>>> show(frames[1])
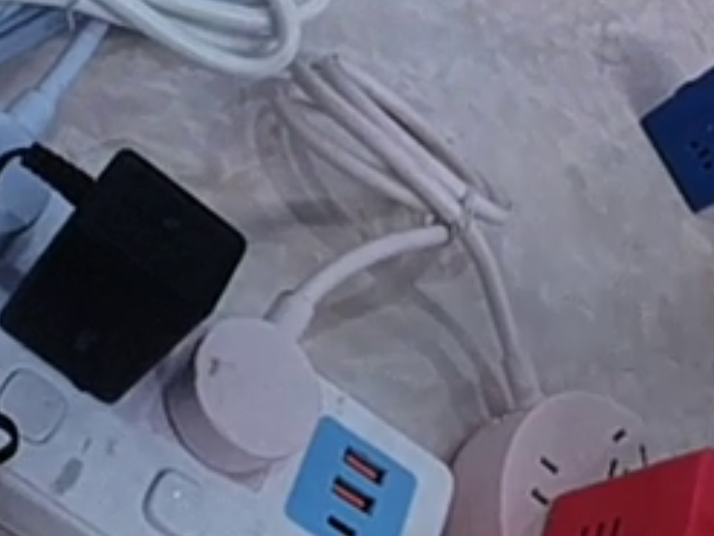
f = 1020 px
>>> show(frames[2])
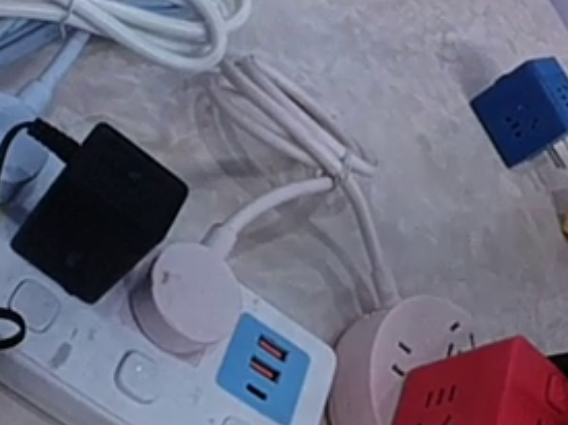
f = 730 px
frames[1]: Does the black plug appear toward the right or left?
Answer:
Left.
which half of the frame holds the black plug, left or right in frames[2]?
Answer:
Left.
